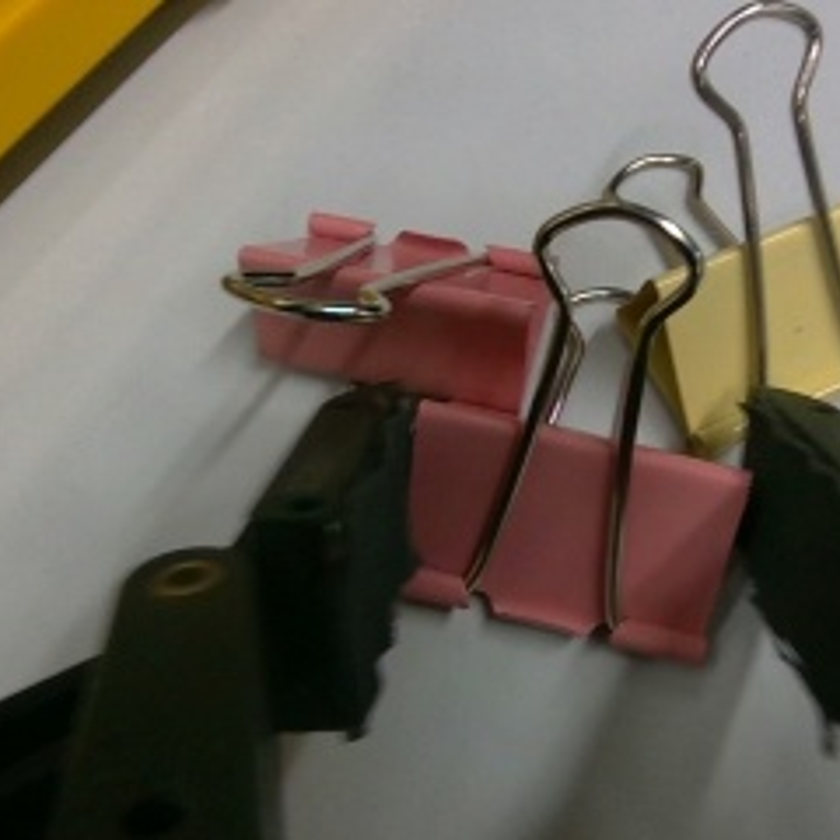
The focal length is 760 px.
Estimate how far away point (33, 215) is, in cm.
13.0
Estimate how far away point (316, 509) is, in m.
0.069
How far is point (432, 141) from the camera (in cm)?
13.6
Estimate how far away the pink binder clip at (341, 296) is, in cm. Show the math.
Physical size: about 3.8 cm
Edges: (234, 275), (536, 336)
Size in pixels = sqrt((536 - 234)^2 + (336 - 275)^2) = 308 px
Depth = focal length * physical size / size in pixels = 760 * 3.8 / 308 = 9.4 cm
